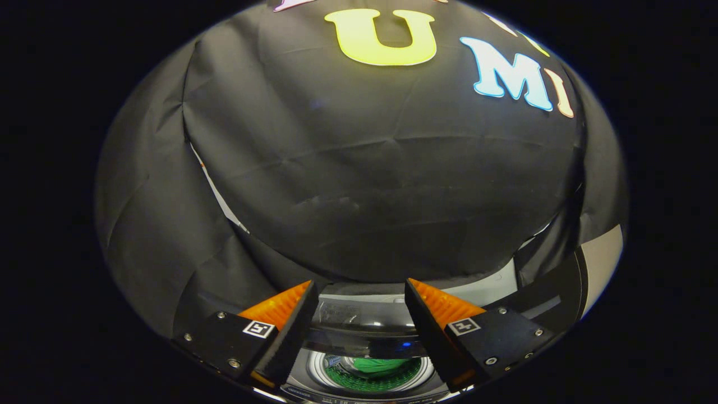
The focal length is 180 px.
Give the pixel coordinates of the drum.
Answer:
(336, 377)

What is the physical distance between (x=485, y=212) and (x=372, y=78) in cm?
70.3

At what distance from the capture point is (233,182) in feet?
1.463

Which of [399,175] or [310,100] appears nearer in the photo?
[310,100]

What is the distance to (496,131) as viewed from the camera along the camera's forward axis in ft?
1.452

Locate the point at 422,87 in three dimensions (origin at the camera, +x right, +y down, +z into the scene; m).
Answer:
(0.163, -0.396, 0.391)

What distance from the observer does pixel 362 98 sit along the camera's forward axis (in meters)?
0.412

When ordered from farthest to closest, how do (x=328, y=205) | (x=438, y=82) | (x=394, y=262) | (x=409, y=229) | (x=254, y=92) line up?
(x=394, y=262) > (x=409, y=229) > (x=328, y=205) > (x=438, y=82) > (x=254, y=92)

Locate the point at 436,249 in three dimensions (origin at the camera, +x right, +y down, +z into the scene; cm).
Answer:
(33.8, 21.4, 79.9)

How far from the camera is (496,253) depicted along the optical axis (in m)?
0.832

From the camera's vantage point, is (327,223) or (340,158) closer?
(340,158)

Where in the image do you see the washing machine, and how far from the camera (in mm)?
[482, 289], 836 mm

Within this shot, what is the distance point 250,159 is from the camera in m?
0.436

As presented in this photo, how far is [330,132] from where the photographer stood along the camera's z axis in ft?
1.520

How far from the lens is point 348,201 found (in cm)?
61.1

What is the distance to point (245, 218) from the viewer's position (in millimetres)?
544

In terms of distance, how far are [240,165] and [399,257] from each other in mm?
765

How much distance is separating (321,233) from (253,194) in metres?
0.301

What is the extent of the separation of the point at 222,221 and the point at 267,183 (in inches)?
8.28
